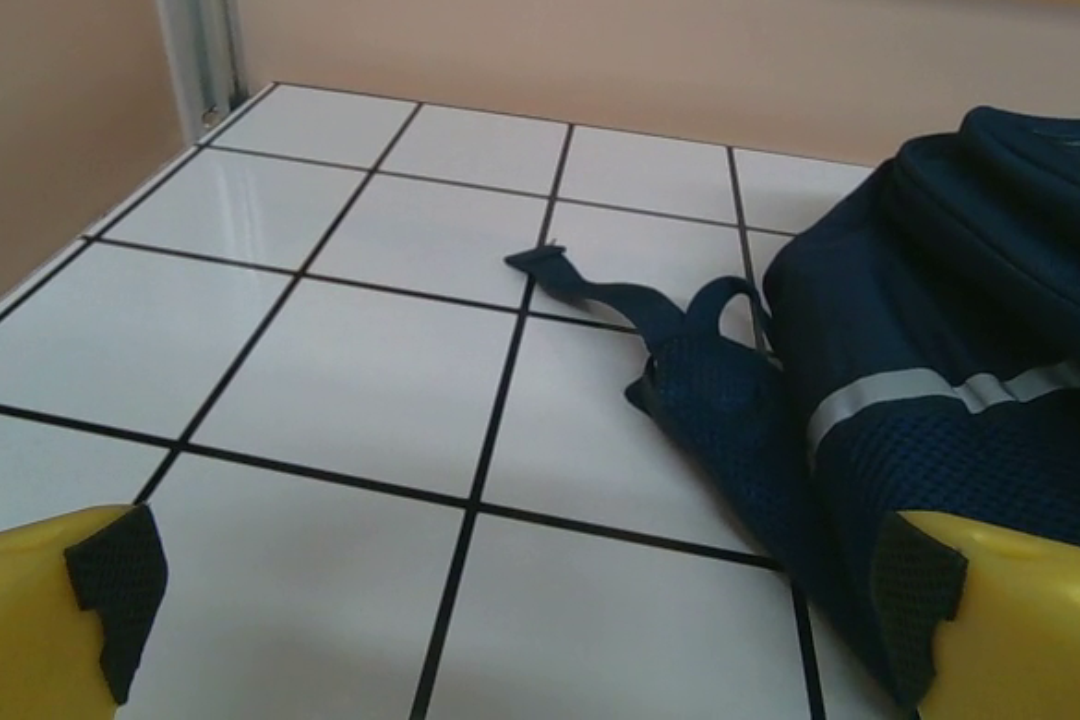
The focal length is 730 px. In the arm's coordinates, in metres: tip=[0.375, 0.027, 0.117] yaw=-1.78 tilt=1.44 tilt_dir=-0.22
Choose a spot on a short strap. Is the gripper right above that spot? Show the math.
Short strap: pixel (630, 305)
Spot straight below the gripper: below the image
Gap right in the image: about 0.053 m
Gap up in the image: about 0.175 m
Image right, in the arm's axes = (cos(yaw), sin(yaw)) = (cos(-1.78), sin(-1.78)) = (-0.208, -0.978)
Image up, in the arm's axes = (-sin(yaw), cos(yaw)) = (0.978, -0.208)
Move = gap right * image right + gap up * image up = 0.053 * (-0.208, -0.978) + 0.175 * (0.978, -0.208) = (0.160, -0.088) m
Goal = tip + move = (0.375, 0.027) + (0.160, -0.088) = (0.535, -0.061) m
Distance to move = sqrt(0.160^2 + (-0.088)^2) = 0.183 m
Lined up (within 0.02 m)? 0.183 >= 0.02, so no
